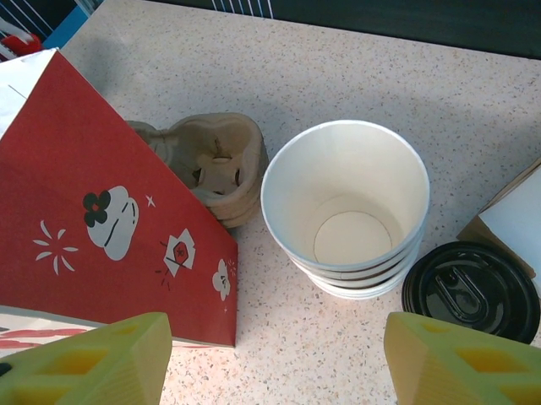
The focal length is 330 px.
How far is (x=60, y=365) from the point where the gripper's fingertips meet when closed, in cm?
5.2

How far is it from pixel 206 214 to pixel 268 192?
114 mm

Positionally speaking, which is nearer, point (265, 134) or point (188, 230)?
point (188, 230)

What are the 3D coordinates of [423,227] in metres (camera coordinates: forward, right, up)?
(0.164, 0.075, -0.011)

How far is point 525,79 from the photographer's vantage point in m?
0.38

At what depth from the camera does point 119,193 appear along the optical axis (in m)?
0.18

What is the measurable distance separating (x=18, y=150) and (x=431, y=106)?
40.3 cm

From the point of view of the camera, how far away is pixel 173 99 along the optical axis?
1.609ft

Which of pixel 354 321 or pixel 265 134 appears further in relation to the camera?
pixel 265 134

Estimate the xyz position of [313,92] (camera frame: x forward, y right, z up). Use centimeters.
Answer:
(43.9, 5.5, 15.1)

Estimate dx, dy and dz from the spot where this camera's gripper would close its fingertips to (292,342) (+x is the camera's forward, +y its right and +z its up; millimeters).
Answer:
(225, 18, -97)

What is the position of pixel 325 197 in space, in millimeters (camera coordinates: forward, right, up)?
(248, 40, 7)

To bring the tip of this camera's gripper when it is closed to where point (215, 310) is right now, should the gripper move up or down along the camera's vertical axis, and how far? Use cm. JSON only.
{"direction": "down", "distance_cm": 5.5}

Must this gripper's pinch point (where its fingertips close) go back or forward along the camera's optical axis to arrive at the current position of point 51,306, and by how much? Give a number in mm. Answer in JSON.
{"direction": "forward", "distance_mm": 32}

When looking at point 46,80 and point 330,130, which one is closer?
point 46,80

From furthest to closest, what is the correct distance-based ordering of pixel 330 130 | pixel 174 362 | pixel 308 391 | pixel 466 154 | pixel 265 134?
pixel 265 134, pixel 466 154, pixel 174 362, pixel 308 391, pixel 330 130

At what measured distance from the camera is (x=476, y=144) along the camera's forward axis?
1.181 ft

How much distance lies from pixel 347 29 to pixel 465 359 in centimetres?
50.1

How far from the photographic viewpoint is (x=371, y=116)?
1.323 feet

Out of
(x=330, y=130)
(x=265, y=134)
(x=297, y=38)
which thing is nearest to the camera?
(x=330, y=130)

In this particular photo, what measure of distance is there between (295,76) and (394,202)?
0.30 metres

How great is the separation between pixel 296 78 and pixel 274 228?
0.34m

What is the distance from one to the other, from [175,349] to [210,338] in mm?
93

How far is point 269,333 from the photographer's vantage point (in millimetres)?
326

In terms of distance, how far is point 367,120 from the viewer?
1.320 ft

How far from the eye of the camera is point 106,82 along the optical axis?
0.54 metres

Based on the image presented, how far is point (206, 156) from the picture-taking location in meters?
0.36
